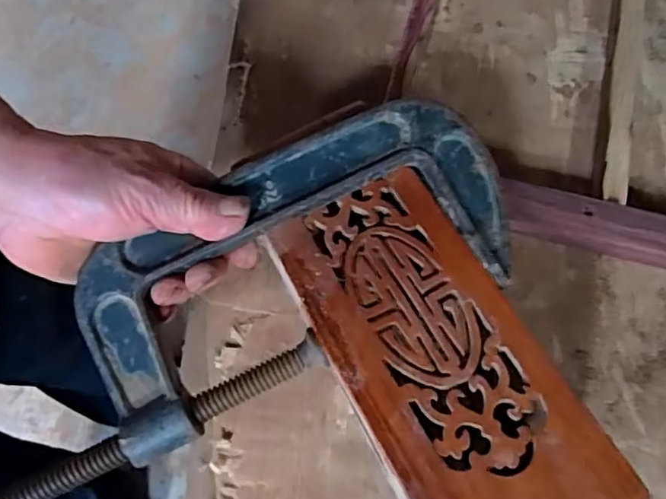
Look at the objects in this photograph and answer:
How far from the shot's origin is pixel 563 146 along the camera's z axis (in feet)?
1.59

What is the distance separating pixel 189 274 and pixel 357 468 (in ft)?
0.63

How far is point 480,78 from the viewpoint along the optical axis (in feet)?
1.66

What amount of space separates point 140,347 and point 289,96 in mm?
280

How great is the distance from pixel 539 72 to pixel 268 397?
0.36 meters

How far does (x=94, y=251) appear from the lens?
311 millimetres

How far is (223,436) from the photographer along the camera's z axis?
419 mm

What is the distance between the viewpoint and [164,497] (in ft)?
3.50

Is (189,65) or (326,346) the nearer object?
(326,346)

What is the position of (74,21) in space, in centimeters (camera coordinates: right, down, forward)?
(-66.6, -58.9, 148.5)

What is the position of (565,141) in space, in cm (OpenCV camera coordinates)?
(19.9, -9.3, 48.8)

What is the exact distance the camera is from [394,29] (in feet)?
1.73

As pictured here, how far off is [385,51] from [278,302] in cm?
24.9

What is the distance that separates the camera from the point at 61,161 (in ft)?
0.91

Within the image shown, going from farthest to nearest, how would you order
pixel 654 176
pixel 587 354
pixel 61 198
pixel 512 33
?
pixel 512 33, pixel 654 176, pixel 587 354, pixel 61 198

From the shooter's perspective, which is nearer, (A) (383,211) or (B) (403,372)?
(B) (403,372)

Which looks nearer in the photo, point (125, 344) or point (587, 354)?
point (125, 344)

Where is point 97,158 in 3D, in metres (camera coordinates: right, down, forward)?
(-0.115, -0.045, 0.283)

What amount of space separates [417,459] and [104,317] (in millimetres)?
175

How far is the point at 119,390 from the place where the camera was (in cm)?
30.3

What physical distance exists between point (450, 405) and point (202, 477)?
0.22 m

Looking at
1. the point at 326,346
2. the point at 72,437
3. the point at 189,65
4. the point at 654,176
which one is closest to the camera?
the point at 326,346

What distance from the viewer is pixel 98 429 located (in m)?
1.10
